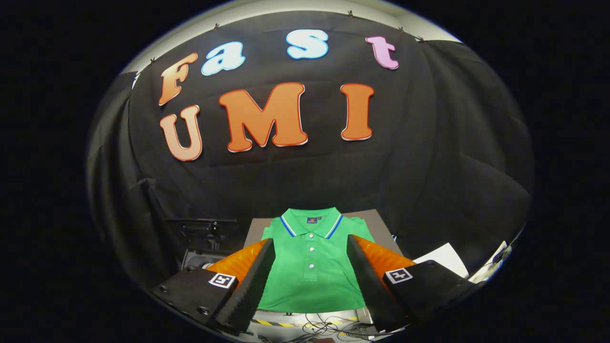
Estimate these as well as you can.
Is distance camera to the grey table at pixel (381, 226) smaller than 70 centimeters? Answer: yes
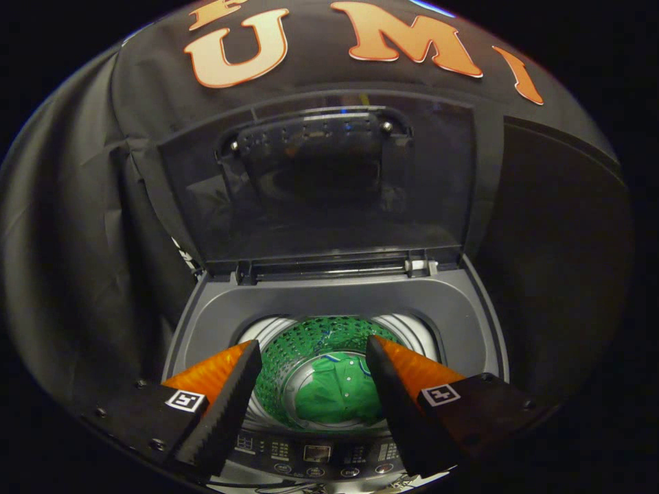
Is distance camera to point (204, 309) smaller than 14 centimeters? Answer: no
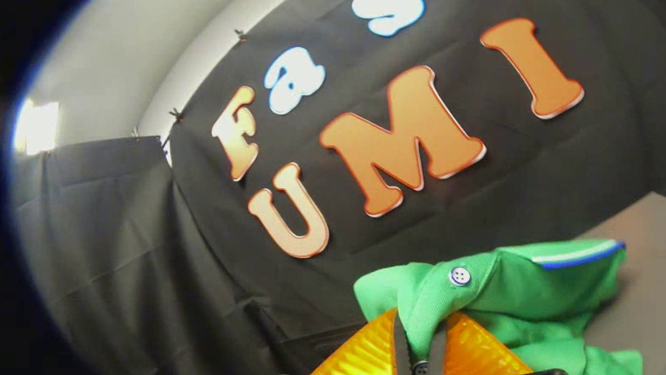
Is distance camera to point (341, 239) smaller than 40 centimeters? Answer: no
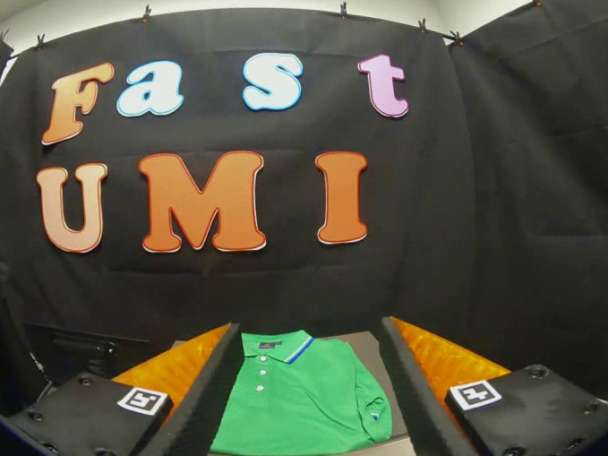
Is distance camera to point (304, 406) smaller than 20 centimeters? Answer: no
